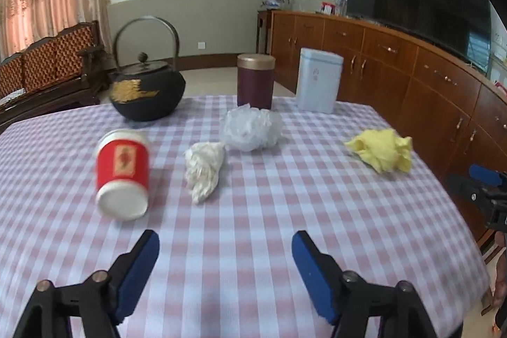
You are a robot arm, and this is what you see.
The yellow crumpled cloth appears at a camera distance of 22.6cm.
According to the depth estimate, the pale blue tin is 35.1cm from the camera.
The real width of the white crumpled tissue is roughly 3.8cm.
